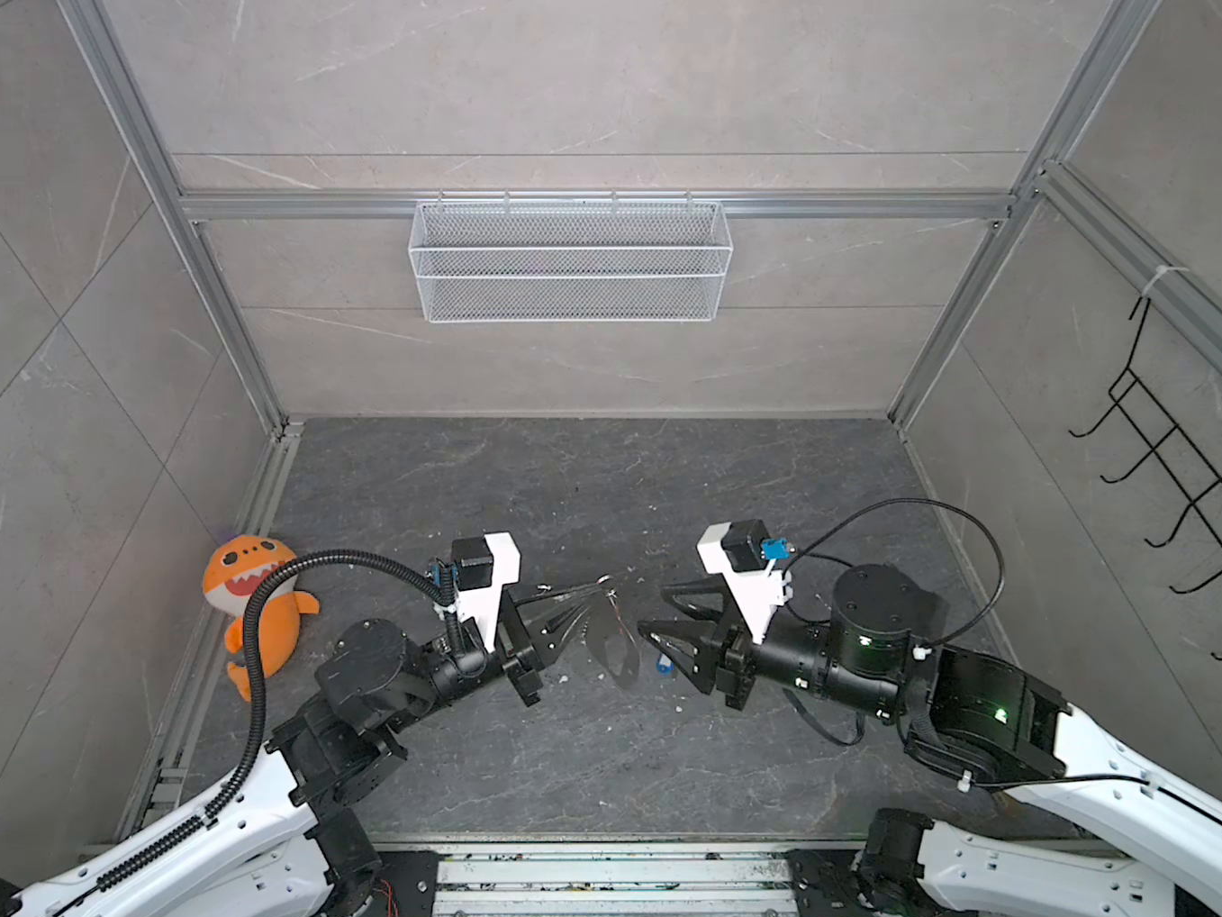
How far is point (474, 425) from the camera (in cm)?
122.0
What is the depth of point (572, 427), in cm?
121.8
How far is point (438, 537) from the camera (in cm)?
106.4
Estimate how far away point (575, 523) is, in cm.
107.8
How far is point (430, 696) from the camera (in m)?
0.526
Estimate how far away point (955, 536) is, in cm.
112.6
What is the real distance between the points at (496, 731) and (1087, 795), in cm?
62.8
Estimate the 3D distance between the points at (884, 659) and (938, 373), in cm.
89.9
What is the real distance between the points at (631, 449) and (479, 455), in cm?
27.4
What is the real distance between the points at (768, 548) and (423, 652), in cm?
28.0
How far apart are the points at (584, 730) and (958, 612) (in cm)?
58.8
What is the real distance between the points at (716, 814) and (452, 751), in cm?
33.9
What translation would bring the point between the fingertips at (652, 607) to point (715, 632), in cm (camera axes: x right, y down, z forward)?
3.8, 0.3, -8.0
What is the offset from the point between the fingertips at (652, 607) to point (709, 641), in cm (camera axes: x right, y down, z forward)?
3.3, 1.0, -8.2
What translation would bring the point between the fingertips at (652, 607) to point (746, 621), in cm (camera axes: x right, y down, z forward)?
6.1, -0.6, -8.5
